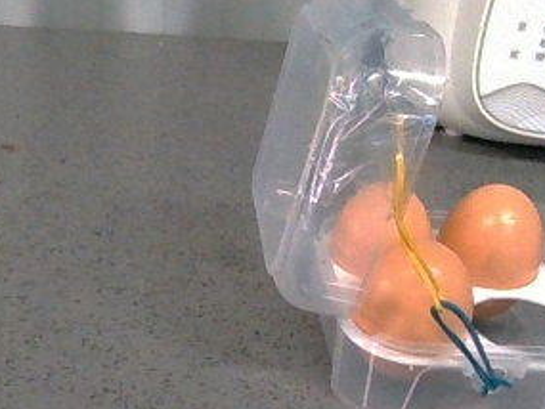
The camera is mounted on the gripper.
Estimate, in the real 3D scene, the distance from the box at (461, 369) to the spot at pixel (354, 320).
Answer:
4.0cm
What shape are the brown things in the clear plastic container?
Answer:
Oval, like eggs
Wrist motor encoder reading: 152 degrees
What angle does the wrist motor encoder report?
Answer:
152 degrees
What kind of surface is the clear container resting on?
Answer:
It is resting on a grey speckled countertop.
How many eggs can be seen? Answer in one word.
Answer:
Three
Along the viewing direction, how far away is the box at (461, 369)?
Answer:
26.6cm
